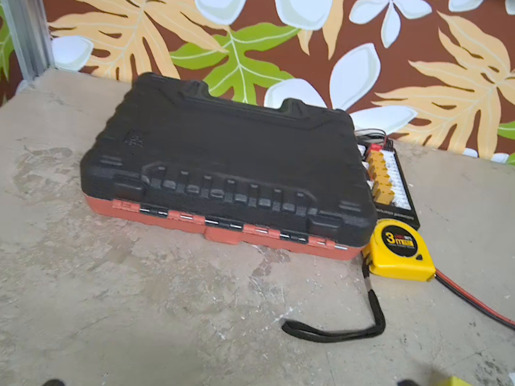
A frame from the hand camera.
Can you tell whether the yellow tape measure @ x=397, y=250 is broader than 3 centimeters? yes
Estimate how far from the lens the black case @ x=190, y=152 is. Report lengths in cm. 31.0 centimeters
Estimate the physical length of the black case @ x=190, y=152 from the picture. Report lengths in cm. 25.5 centimeters
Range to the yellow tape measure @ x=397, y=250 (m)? 0.308 meters
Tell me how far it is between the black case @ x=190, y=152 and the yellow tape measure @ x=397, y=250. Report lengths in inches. 8.3 inches
